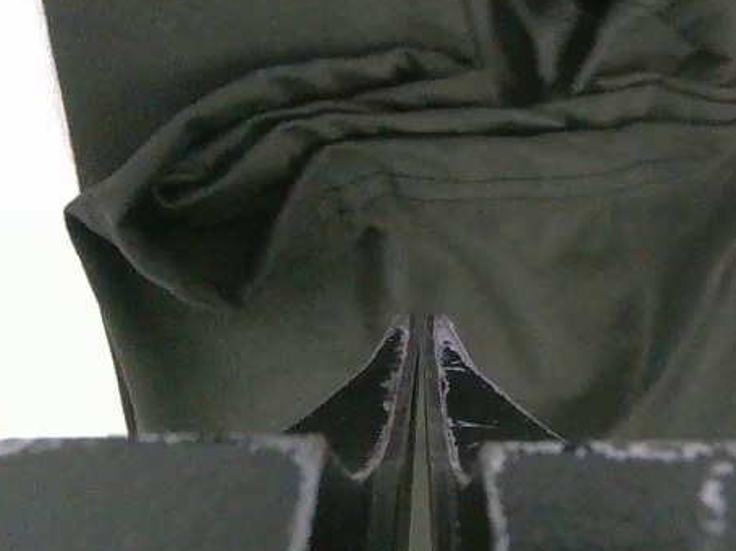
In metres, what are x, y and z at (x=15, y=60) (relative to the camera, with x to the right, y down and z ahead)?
(-0.070, -0.043, 0.127)

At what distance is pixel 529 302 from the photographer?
177mm

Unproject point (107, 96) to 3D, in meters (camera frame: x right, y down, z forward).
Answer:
(-0.055, -0.038, 0.134)

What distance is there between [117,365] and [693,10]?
0.17 meters

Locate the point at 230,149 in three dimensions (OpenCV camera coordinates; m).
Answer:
(-0.030, -0.028, 0.137)

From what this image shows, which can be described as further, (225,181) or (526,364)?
(526,364)

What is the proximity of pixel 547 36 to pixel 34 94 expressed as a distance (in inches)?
4.62

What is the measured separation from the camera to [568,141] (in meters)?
0.16

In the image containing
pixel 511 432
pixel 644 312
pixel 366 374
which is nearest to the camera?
pixel 511 432

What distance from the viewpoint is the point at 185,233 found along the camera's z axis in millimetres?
141

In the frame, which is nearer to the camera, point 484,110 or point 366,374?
point 366,374

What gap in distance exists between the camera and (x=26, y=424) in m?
0.14

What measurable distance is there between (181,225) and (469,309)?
0.259 feet

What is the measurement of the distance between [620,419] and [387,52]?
0.14 meters

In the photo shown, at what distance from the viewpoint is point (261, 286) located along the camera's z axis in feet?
0.49

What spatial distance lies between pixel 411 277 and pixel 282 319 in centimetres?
3.4

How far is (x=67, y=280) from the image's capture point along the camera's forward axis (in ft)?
0.46

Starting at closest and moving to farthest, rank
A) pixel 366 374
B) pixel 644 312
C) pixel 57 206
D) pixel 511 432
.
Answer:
pixel 511 432, pixel 366 374, pixel 57 206, pixel 644 312

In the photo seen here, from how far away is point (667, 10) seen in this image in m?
0.15

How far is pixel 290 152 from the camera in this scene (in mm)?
141

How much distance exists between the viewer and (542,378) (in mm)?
187
